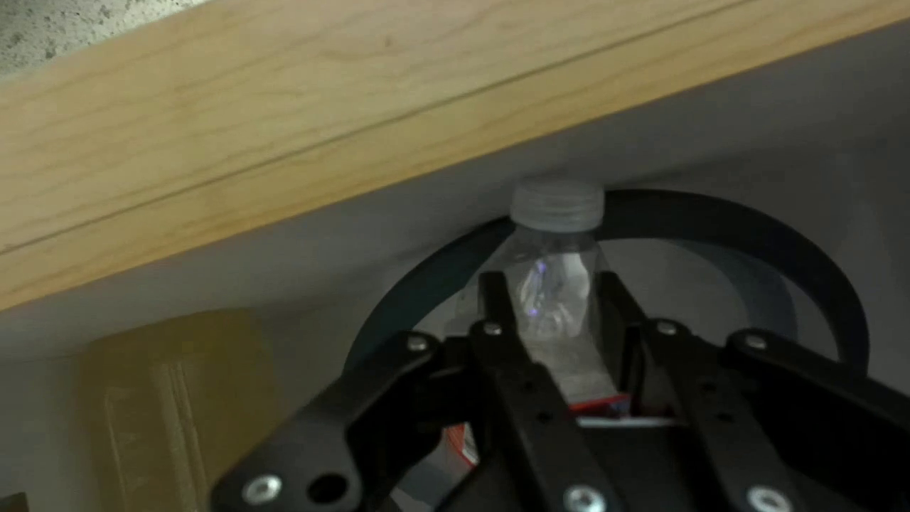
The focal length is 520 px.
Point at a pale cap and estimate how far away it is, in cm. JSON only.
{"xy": [558, 205], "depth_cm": 16.6}
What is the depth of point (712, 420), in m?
0.09
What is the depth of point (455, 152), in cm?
13.3
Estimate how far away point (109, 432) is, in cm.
23.2
